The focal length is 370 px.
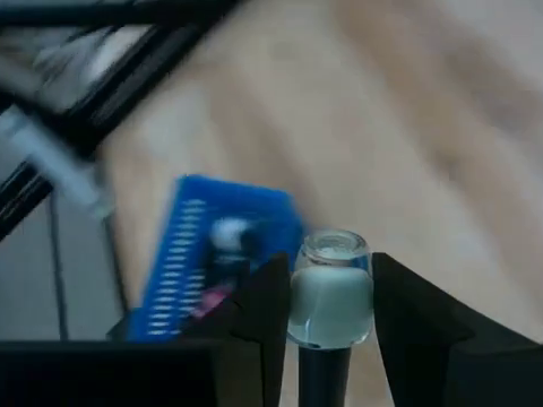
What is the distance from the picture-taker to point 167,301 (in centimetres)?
31.4

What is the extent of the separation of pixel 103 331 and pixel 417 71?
40.7 cm

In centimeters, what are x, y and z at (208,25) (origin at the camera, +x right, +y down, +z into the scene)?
(-7.3, -21.0, 43.6)

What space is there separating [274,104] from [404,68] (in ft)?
0.406

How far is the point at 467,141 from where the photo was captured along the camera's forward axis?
243 millimetres

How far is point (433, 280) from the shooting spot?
23.6cm

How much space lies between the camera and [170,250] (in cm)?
31.1

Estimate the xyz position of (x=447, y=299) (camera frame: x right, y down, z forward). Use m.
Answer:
(0.035, 0.019, 0.071)

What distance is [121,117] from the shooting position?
499mm

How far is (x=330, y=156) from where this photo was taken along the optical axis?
0.995ft

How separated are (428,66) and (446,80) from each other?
0.066 feet

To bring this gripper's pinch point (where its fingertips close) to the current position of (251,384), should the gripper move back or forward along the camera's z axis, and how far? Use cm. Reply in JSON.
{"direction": "back", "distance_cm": 5.5}

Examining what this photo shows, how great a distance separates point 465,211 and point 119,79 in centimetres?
45.3

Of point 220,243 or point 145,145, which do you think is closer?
point 220,243

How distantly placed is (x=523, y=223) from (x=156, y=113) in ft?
1.319

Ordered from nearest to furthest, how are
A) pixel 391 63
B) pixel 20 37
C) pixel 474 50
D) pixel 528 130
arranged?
pixel 528 130, pixel 474 50, pixel 391 63, pixel 20 37

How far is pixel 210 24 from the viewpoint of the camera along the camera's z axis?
43.5 cm

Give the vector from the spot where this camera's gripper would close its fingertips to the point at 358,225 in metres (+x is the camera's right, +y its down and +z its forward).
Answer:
(0.048, -0.002, 0.167)

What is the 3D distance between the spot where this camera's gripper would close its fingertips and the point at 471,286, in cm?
16.1

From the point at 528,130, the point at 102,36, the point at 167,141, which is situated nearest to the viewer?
the point at 528,130

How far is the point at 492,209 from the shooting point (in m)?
0.225

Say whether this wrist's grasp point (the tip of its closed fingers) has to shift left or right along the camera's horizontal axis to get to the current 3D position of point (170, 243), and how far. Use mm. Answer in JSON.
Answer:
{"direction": "left", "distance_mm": 101}

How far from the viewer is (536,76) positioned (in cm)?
22.8

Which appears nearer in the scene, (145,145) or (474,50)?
(474,50)

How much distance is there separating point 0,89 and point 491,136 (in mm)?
546

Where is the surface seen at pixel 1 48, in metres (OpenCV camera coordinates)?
(-0.335, -0.194, 0.476)

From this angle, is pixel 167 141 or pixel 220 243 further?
pixel 167 141
